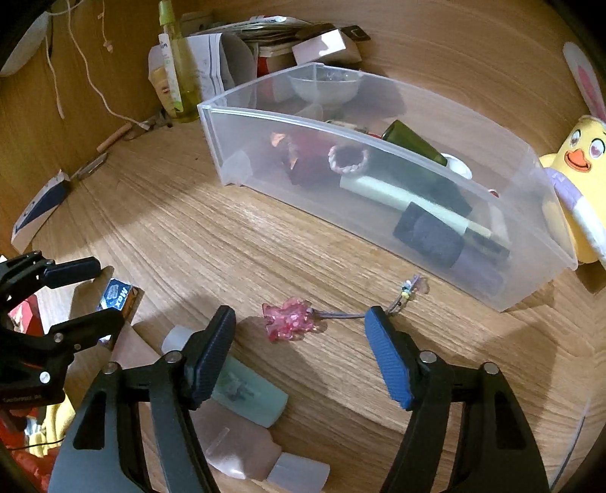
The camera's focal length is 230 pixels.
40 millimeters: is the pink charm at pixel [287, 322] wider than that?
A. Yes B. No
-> B.
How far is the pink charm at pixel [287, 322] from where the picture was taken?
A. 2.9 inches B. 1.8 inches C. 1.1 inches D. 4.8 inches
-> D.
